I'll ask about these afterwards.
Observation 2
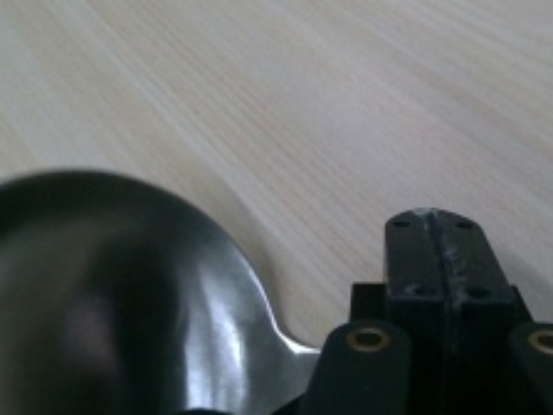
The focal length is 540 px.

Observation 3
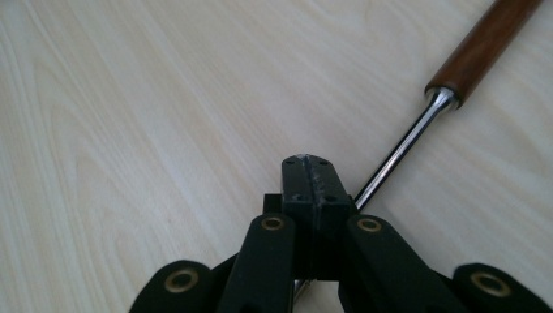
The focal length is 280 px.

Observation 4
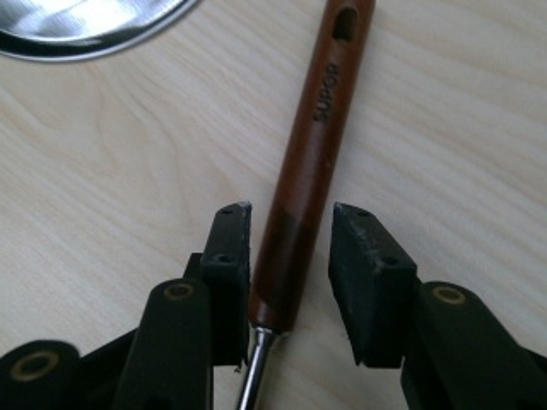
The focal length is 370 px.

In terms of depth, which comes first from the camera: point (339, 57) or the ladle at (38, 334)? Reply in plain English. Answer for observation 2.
Pretty sure it's the ladle at (38, 334).

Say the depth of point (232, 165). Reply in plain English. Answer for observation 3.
5.5 in, roughly.

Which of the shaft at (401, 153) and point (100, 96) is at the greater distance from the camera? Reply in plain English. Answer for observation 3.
My answer is point (100, 96).

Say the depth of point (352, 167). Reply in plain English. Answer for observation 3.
I'd say 5.1 in.

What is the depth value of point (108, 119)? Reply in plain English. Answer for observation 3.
Roughly 6.4 in.

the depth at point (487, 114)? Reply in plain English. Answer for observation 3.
Roughly 5.1 in.

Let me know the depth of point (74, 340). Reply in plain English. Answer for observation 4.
Estimated at 5.1 in.

